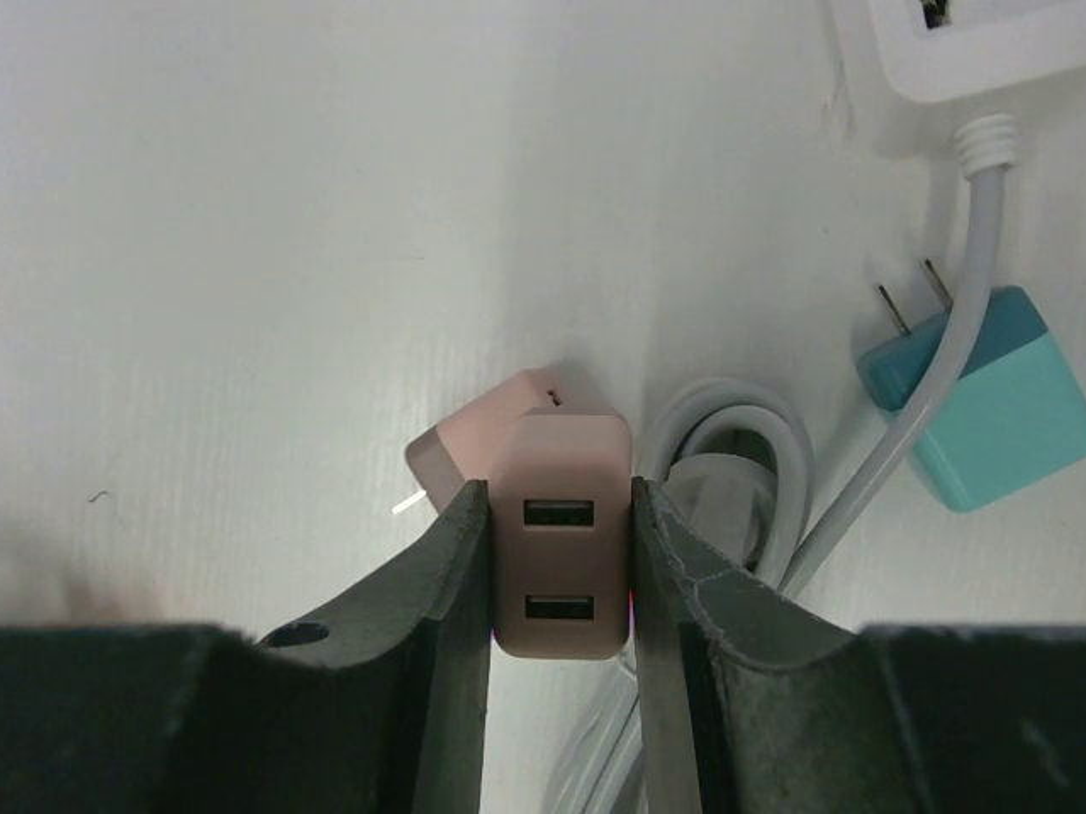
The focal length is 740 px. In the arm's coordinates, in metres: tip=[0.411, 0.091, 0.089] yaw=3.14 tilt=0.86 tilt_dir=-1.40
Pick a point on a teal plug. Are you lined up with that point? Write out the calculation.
Teal plug: at (981, 399)
Going straight down, the gripper lands at: (562, 491)
Error right in the image ≈ 0.093 m
Error up in the image ≈ 0.017 m
Image right, in the arm's axes = (cos(yaw), sin(yaw)) = (cos(3.14), sin(3.14)) = (-1.000, 0.002)
Image up, in the arm's axes = (-sin(yaw), cos(yaw)) = (-0.002, -1.000)
Move = error right × image right + error up × image up = 0.093 × (-1.000, 0.002) + 0.017 × (-0.002, -1.000) = (-0.093, -0.017) m
Goal = tip + move = (0.411, 0.091) + (-0.093, -0.017) = (0.318, 0.074) m
Distance to move = √((-0.093)² + (-0.017)²) = 0.095 m
Lined up (within 0.02 m)? 0.095 ≥ 0.02, so no
